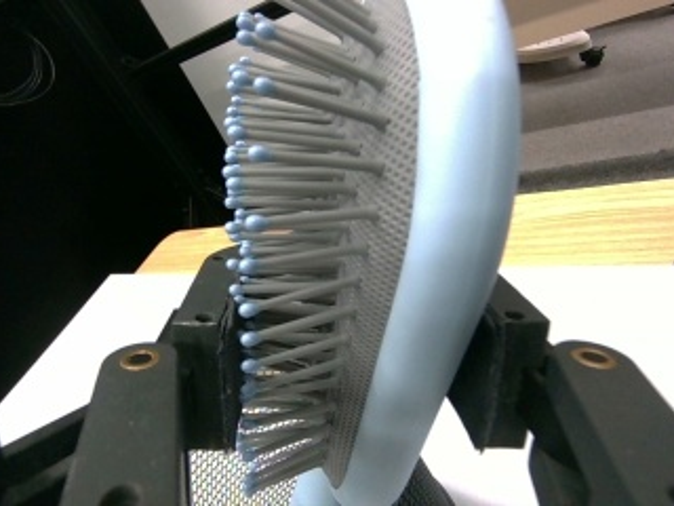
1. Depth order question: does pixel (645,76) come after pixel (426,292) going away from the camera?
yes
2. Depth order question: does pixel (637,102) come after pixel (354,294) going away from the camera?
yes
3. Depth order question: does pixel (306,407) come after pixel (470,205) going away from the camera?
yes
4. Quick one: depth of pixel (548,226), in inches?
13.0
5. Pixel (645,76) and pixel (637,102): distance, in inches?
5.2
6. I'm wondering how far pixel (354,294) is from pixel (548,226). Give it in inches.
11.5
